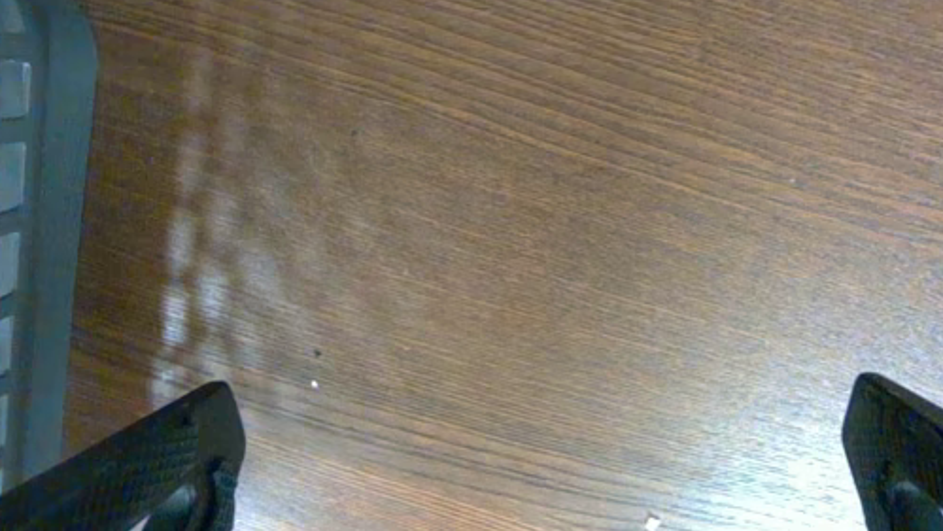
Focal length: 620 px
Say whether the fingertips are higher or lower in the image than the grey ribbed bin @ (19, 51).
lower
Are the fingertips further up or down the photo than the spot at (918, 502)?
up
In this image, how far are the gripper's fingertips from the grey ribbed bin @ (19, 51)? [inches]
9.9
